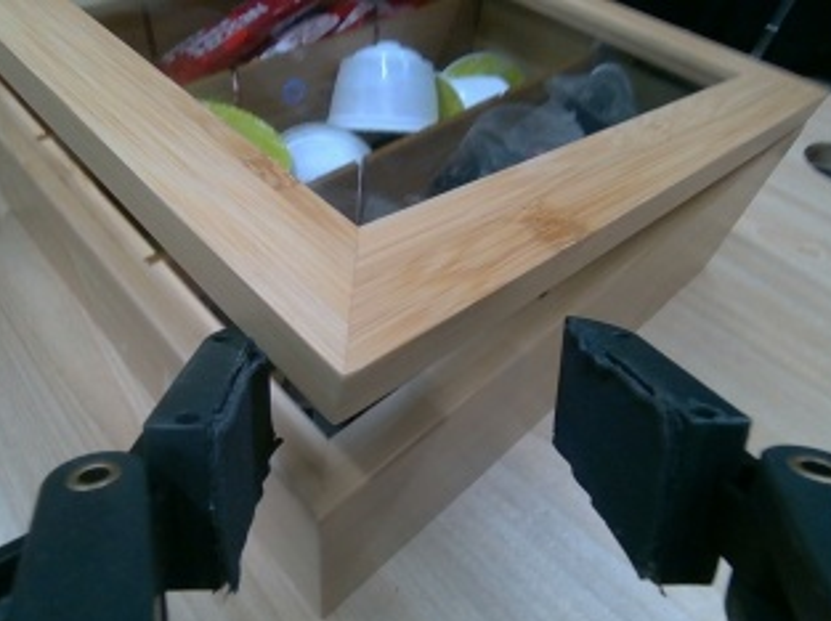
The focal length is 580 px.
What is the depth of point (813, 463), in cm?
6.3
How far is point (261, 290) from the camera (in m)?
0.08
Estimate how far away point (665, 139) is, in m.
0.16
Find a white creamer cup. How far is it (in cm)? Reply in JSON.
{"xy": [383, 99], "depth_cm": 21.9}
